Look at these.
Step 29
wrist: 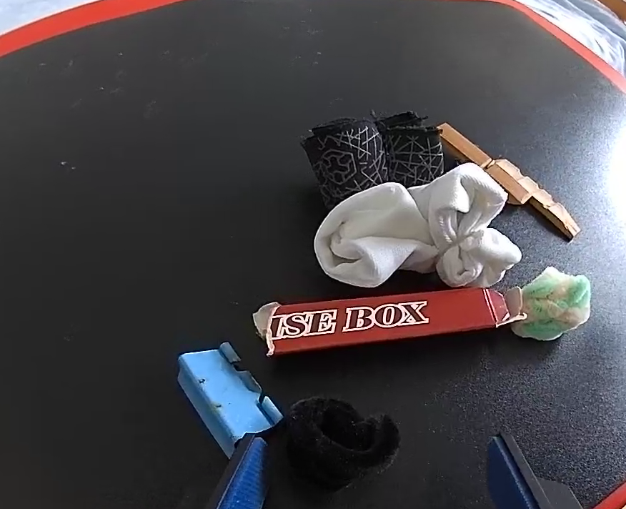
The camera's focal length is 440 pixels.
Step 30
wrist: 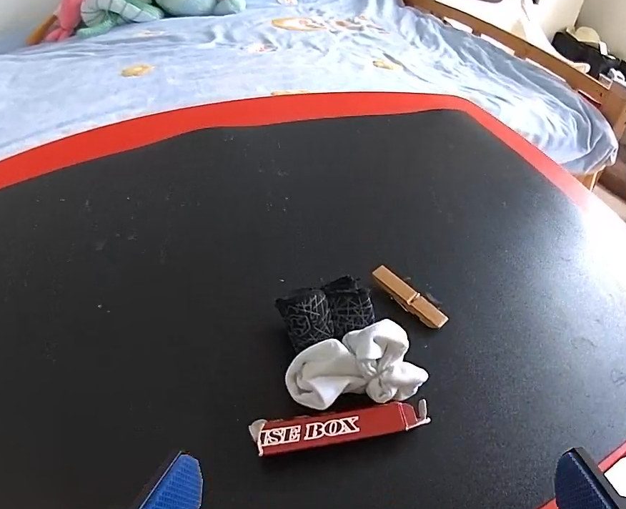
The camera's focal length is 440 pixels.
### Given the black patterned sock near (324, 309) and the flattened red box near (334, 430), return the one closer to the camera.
flattened red box

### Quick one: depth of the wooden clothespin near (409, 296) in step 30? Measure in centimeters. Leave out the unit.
29.1

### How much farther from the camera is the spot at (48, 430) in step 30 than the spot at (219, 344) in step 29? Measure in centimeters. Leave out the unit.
6.2

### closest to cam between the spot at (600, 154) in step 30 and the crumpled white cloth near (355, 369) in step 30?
crumpled white cloth near (355, 369) in step 30

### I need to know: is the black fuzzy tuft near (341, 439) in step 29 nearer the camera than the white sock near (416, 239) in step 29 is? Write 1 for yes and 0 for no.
1

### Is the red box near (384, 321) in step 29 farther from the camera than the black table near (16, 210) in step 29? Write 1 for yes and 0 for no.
0

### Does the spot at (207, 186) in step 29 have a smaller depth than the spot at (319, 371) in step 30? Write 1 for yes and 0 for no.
1

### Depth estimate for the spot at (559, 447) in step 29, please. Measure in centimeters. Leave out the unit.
12.6

